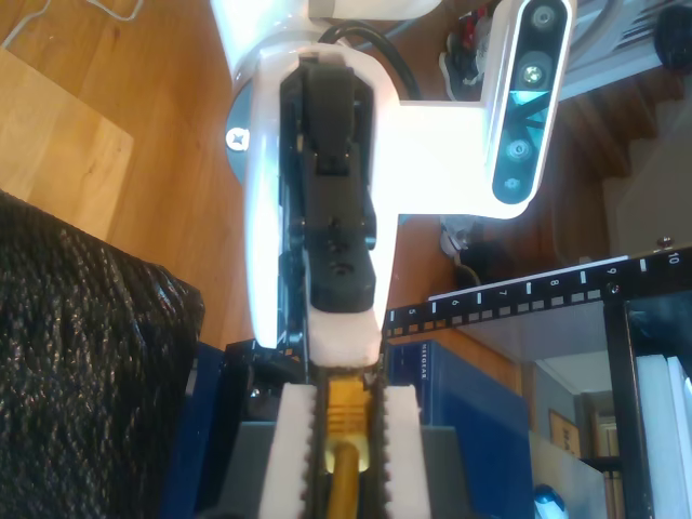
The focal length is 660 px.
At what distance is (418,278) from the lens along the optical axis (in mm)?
3402

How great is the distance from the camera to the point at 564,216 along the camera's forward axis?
409.1 cm

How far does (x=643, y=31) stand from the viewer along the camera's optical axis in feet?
12.443

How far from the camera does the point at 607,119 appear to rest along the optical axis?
14.170 feet

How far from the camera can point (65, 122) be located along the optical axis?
0.681 metres

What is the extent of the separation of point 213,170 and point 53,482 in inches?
58.79

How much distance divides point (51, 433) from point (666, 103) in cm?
479.9

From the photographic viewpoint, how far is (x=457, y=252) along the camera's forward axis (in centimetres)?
385.4

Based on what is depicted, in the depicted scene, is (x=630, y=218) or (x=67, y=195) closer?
(x=67, y=195)

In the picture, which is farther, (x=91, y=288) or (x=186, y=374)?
(x=186, y=374)

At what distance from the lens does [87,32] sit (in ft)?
5.391

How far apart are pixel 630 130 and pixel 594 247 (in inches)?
31.62

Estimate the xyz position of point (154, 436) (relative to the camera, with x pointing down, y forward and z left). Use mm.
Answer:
(158, 584, 176)

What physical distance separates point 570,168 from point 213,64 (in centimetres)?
301.6

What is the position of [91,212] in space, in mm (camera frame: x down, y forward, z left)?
(-47, 693, 274)

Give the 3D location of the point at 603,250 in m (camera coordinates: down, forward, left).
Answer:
(-0.050, 4.569, -1.723)

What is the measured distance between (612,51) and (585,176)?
38.90 inches

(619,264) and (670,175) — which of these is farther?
(670,175)

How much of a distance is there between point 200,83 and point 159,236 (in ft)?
1.698

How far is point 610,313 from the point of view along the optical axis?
19.49 inches

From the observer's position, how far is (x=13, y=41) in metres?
1.476

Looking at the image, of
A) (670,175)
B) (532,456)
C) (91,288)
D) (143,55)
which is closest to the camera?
(91,288)

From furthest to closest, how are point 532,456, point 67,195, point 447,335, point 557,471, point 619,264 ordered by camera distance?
point 557,471 → point 532,456 → point 67,195 → point 447,335 → point 619,264
